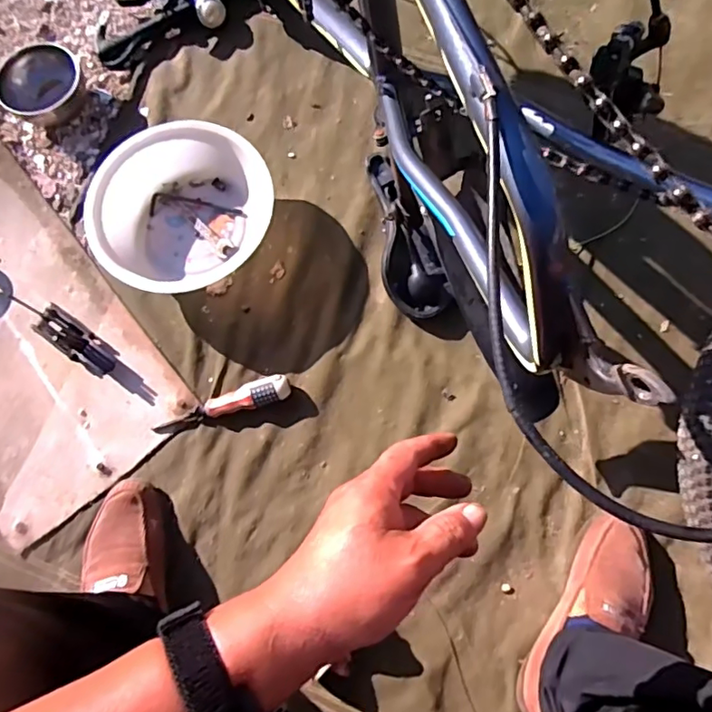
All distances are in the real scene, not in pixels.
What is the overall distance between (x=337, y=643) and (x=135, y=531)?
1.616 feet

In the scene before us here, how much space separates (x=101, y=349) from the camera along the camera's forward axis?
2.512ft

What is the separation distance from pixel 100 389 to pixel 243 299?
0.760 feet

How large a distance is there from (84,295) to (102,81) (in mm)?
349

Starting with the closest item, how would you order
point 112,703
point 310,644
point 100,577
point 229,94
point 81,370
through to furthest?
point 112,703 → point 310,644 → point 100,577 → point 81,370 → point 229,94

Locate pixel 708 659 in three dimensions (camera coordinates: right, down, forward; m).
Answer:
(0.415, 0.357, 0.659)

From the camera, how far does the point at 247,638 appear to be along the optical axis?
26.8 centimetres

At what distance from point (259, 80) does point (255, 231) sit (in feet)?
0.883

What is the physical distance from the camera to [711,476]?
601mm

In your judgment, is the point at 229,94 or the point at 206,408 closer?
the point at 206,408

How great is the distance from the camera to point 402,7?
33.19 inches

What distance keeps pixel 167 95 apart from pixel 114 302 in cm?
33.8

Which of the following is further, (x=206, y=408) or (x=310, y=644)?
(x=206, y=408)

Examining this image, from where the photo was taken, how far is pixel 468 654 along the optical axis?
0.685 meters

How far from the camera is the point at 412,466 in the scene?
345mm

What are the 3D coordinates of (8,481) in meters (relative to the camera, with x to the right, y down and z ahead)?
(-0.474, 0.170, 0.757)

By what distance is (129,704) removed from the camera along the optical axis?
0.244 metres

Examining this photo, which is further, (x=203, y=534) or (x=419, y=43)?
(x=419, y=43)

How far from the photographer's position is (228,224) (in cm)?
80.1

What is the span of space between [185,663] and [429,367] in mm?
540

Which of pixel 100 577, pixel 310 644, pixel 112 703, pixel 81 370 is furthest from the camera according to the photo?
pixel 81 370

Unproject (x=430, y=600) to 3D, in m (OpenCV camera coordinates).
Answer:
(0.094, 0.305, 0.700)

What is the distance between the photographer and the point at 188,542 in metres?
0.723
